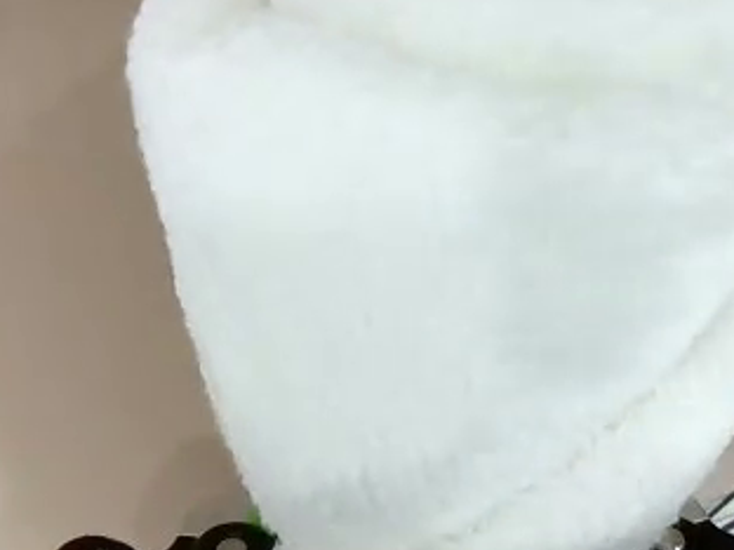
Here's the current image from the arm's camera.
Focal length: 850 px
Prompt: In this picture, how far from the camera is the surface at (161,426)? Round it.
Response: It's 8 in away.

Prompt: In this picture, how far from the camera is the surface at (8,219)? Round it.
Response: It's 6 in away.

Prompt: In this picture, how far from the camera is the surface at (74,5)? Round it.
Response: It's 6 in away.

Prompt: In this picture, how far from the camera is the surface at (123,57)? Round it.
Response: It's 6 in away.

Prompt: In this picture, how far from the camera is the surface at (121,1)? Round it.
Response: It's 6 in away.

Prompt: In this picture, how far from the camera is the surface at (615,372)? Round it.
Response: It's 3 in away.

